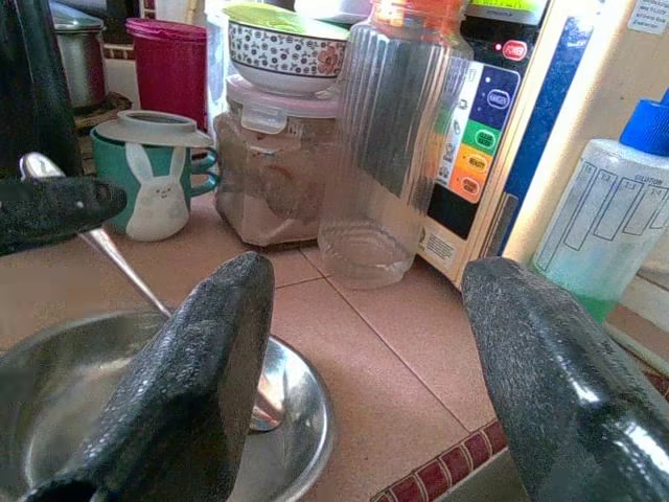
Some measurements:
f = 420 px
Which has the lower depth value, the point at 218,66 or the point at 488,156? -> point at 488,156
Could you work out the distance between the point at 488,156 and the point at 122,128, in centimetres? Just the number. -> 28.9
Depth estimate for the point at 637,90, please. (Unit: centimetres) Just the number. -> 27.0
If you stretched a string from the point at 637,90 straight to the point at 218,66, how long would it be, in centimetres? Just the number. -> 36.4
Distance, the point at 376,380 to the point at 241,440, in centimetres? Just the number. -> 23.5
